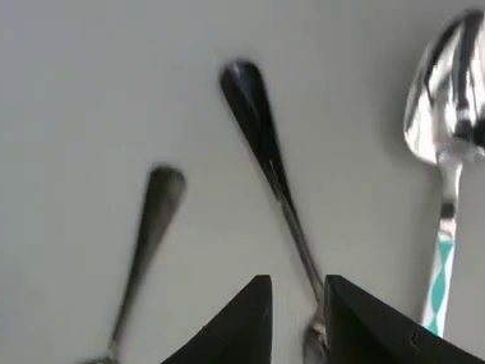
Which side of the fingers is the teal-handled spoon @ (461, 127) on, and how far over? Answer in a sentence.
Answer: The left-right offset of the teal-handled spoon @ (461, 127) with respect to the end effector is 6.3 cm to the right.
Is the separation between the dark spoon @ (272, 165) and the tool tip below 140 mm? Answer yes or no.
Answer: Yes.
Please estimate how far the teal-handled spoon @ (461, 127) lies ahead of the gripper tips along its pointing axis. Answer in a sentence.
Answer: The approach-axis offset between the TCP and the teal-handled spoon @ (461, 127) is 6.5 cm.
